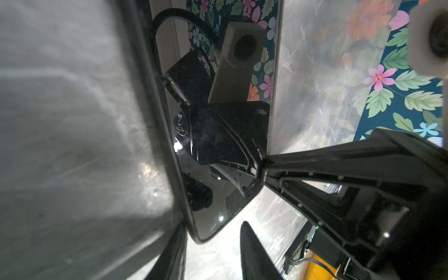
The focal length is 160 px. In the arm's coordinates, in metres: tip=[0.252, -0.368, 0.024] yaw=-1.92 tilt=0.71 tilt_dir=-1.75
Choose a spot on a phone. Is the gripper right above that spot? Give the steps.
Phone: at (195, 148)
Going straight down, the gripper lands at: (206, 224)
Error right in the image: about -0.005 m
Error up in the image: about 0.049 m
Image right, in the arm's axes = (cos(yaw), sin(yaw)) = (cos(-1.92), sin(-1.92)) = (-0.342, -0.940)
Image up, in the arm's axes = (-sin(yaw), cos(yaw)) = (0.940, -0.342)
Move = error right * image right + error up * image up = -0.005 * (-0.342, -0.940) + 0.049 * (0.940, -0.342) = (0.048, -0.012) m
Target = tip + move = (0.252, -0.368) + (0.048, -0.012) = (0.300, -0.380) m
Distance to move = sqrt(0.048^2 + (-0.012)^2) = 0.049 m
Lined up (within 0.02 m)? 0.049 >= 0.02, so no
